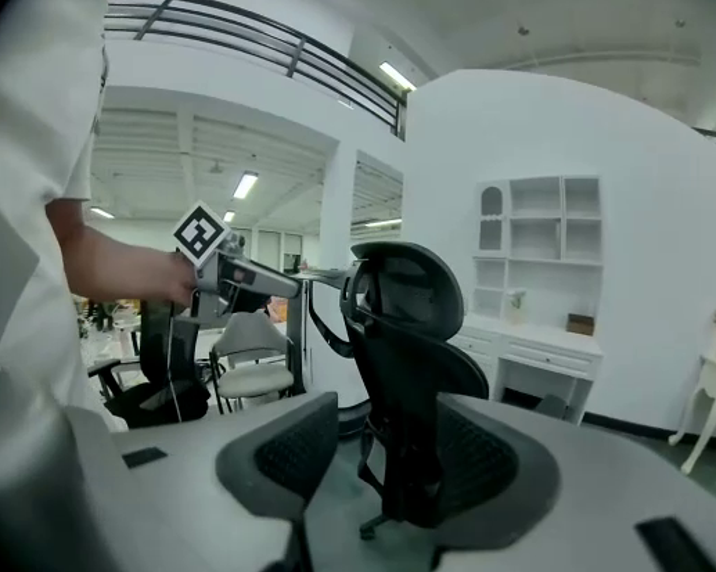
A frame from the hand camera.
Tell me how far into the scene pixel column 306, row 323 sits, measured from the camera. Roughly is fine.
4 feet or so.
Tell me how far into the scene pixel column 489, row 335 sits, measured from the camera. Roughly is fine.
4 feet or so.
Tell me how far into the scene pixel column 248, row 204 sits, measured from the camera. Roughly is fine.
14 feet or so.
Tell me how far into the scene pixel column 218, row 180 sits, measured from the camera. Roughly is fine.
10 feet or so.
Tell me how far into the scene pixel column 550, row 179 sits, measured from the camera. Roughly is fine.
3 feet or so.
